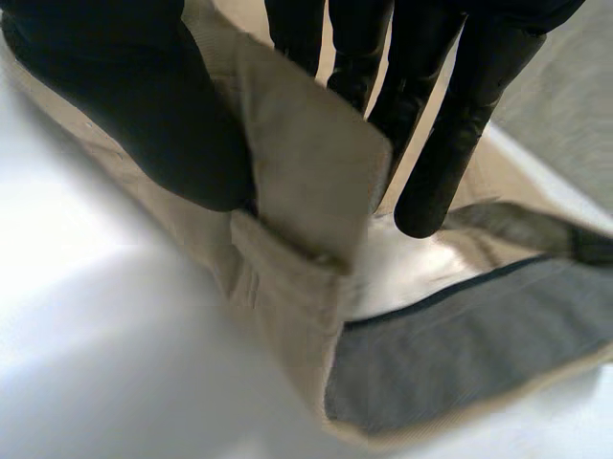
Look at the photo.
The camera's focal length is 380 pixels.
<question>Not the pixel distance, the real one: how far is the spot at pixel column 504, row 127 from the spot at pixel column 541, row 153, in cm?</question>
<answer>7.5 centimetres.</answer>
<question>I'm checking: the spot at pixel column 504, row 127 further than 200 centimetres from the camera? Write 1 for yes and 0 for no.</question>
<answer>0</answer>
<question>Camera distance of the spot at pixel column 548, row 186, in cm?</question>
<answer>55.9 centimetres.</answer>
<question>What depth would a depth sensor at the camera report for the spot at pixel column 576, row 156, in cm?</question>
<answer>59.5 centimetres.</answer>
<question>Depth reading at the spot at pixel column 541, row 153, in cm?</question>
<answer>62.5 centimetres.</answer>
